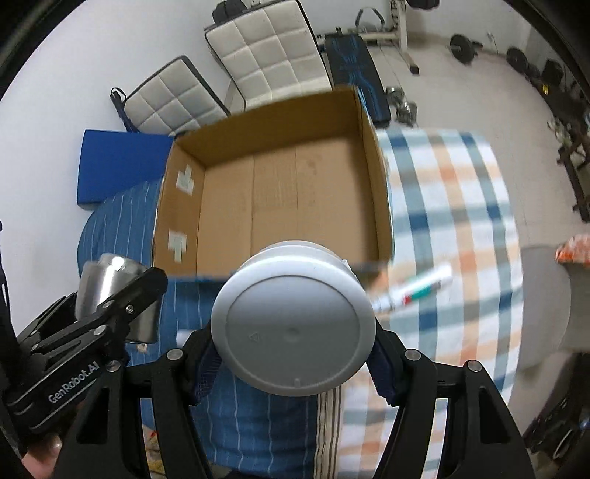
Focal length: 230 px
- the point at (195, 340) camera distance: 85 mm
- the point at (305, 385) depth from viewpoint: 89 mm
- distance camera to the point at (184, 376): 67 mm
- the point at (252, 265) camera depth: 82 mm
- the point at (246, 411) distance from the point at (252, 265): 390 mm
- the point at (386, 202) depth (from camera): 229 mm
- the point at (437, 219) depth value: 305 mm
